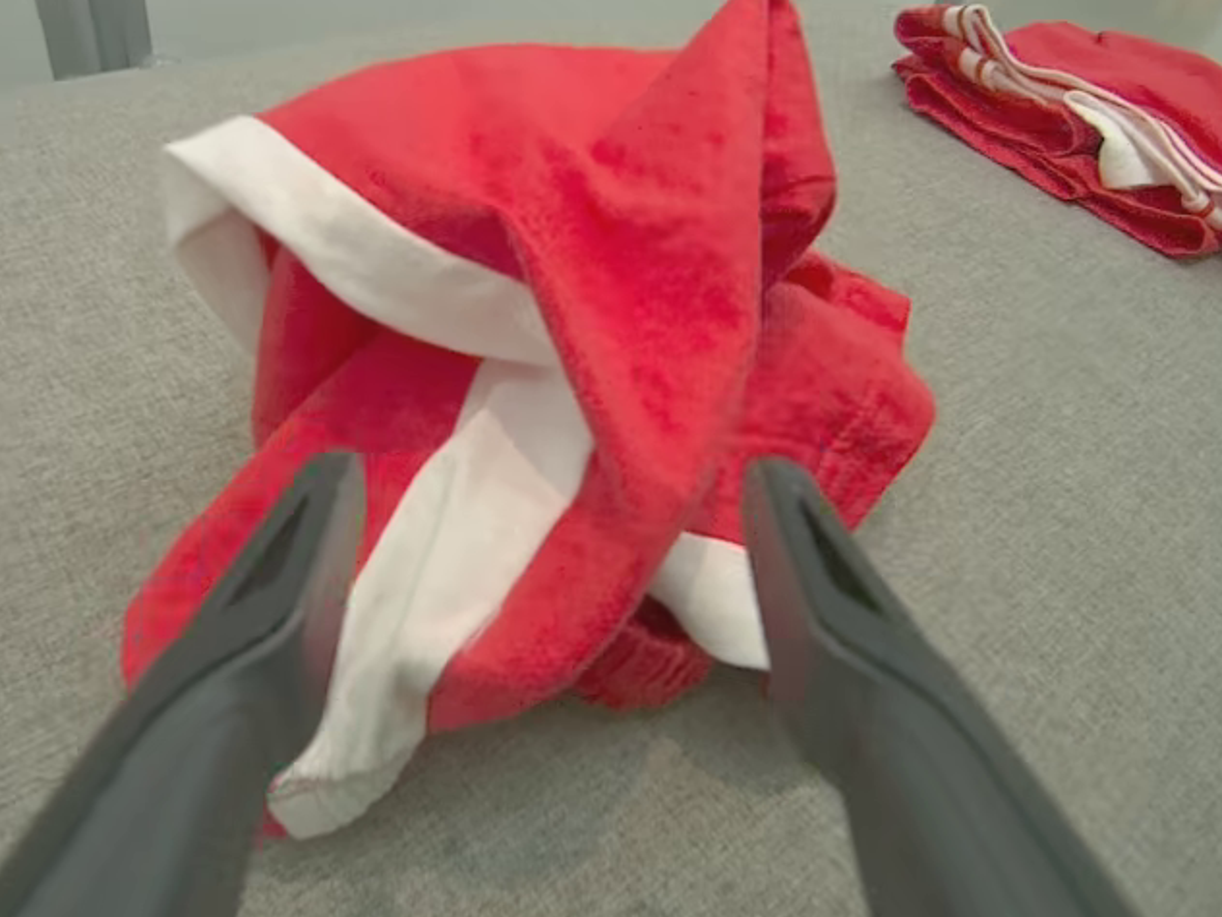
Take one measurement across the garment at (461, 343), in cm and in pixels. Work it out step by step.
Actual span ≈ 12.4 cm
Endpoints: (359, 73), (596, 701)
Span in the image = √((596 - 359)² + (701 - 73)²) = 671 px
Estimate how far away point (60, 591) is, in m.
0.19
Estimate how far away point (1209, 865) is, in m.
0.20
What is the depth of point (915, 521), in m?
0.24
